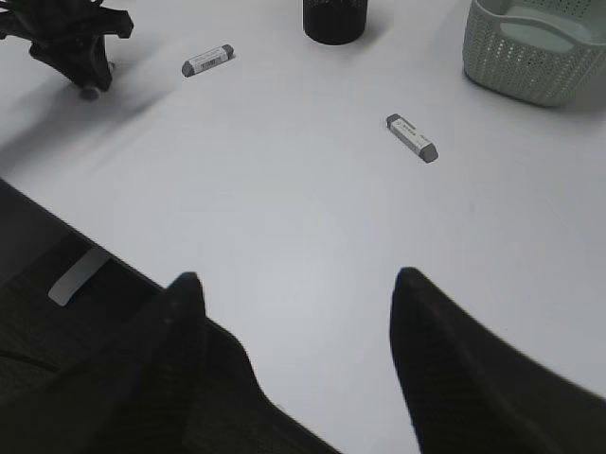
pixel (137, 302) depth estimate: 1.119 m
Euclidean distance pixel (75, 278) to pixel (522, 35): 1.040 m
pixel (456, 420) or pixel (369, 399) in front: pixel (456, 420)
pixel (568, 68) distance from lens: 0.443 m
